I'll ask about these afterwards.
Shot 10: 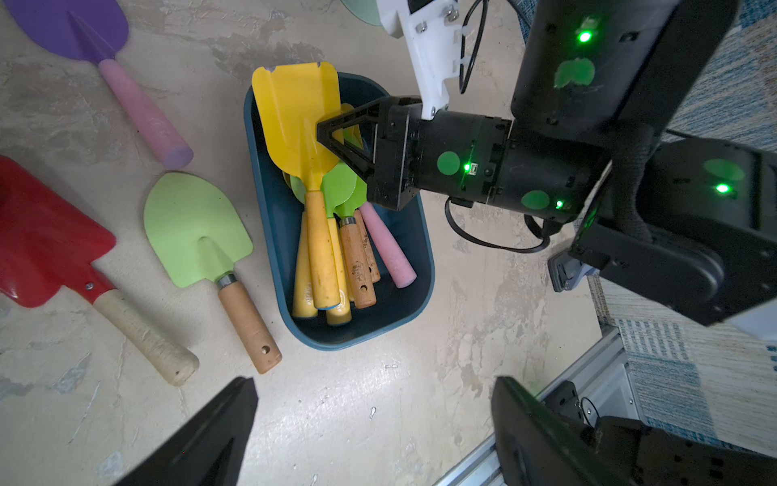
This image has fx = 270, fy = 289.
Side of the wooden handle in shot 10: left.
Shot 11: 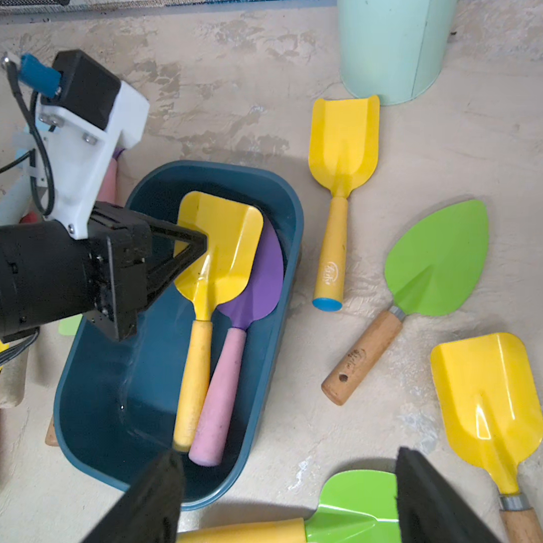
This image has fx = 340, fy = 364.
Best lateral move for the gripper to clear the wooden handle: left.
